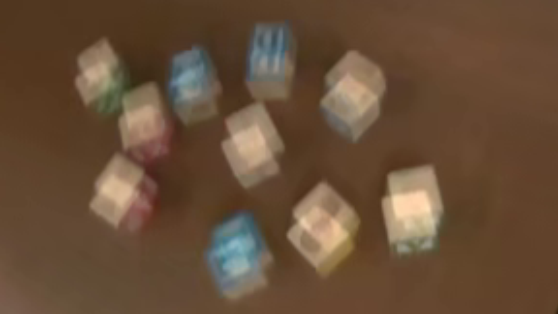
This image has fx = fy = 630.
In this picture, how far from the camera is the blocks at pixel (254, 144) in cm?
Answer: 44.9
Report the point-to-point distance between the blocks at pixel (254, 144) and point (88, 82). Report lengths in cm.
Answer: 16.3
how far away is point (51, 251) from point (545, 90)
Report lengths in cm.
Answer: 38.5
